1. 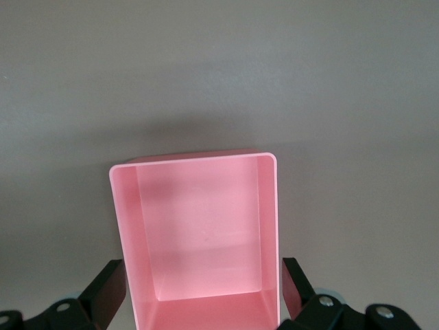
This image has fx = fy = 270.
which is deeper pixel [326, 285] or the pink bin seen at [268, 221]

Pixel [326, 285], it's more distant.

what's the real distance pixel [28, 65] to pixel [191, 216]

It's about 374 mm.

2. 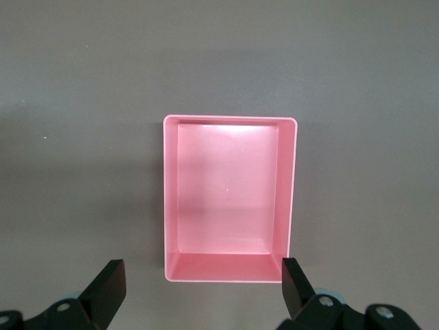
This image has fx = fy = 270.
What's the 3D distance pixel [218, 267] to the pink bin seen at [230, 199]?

That's roughly 145 mm.

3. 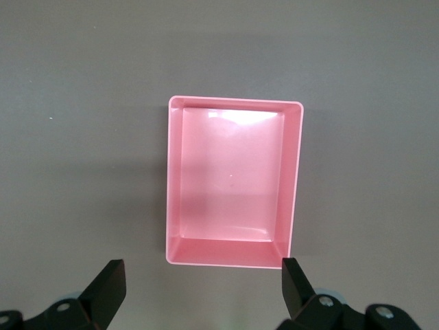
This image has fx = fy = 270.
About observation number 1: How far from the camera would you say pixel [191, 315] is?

That's 502 mm.

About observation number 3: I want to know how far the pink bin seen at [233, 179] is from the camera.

It's about 593 mm away.

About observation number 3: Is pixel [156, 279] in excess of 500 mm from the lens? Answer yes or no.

Yes

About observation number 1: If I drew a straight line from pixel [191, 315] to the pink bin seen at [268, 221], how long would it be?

It comes to 239 mm.

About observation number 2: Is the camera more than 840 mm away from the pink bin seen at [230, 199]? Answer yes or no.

No

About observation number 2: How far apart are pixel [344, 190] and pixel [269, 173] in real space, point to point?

Somewhere around 177 mm.

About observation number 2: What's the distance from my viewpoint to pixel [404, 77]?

Depth: 563 mm.

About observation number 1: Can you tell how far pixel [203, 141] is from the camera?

Somewhere near 474 mm.

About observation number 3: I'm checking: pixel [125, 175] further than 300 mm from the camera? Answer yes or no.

Yes

